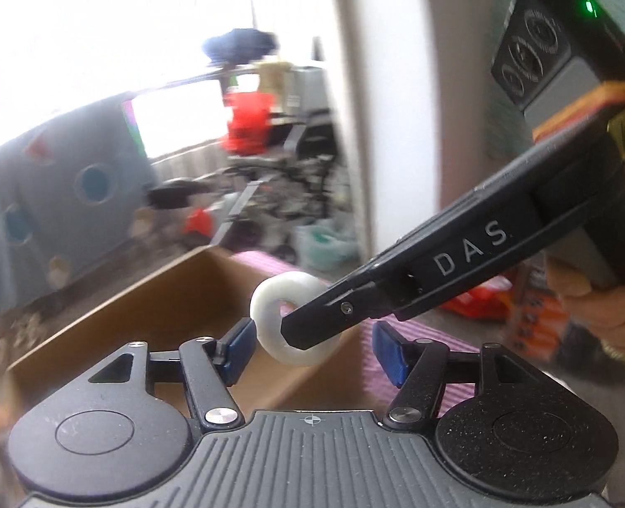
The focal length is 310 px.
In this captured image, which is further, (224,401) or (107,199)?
(107,199)

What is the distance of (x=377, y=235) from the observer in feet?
3.964

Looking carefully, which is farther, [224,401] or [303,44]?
[303,44]

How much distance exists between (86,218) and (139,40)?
111.4 cm

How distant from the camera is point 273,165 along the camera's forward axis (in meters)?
1.214

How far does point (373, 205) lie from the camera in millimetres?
1147

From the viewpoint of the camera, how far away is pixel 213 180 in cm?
141.7

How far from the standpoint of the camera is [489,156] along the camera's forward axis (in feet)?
3.782

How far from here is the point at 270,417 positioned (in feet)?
0.192

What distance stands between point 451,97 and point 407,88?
181mm

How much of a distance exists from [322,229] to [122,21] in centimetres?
175.8

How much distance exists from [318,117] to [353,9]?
493 millimetres

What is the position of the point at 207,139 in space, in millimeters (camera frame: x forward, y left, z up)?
(1710, 630, 685)

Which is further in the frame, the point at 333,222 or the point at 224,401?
the point at 333,222

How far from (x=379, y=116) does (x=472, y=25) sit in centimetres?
61.3

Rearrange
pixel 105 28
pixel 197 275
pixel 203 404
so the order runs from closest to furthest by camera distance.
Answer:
1. pixel 203 404
2. pixel 197 275
3. pixel 105 28

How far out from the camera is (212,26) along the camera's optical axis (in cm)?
159.0

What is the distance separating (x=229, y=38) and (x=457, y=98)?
1.047 metres

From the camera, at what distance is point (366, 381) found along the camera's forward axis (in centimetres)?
34.2

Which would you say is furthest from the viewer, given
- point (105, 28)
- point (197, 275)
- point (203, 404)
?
point (105, 28)

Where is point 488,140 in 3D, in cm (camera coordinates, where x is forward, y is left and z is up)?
(112.9, -76.3, 49.0)

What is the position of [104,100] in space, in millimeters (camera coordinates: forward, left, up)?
(1172, 1055, 774)

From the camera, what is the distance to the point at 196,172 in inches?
68.01
